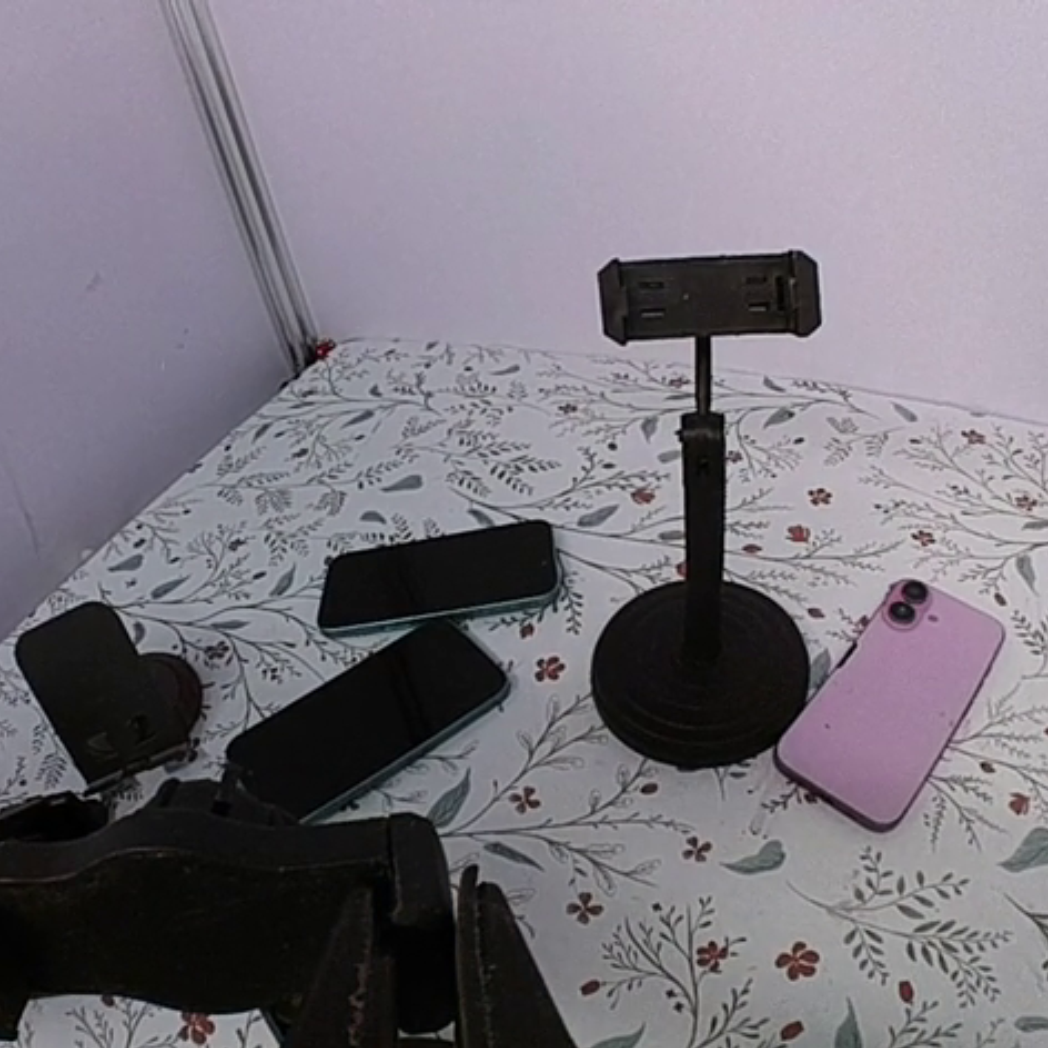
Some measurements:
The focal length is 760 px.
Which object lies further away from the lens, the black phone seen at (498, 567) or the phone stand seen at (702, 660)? the black phone
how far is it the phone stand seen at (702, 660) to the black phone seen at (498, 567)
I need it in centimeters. 14.2 cm
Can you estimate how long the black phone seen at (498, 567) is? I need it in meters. 0.144 m
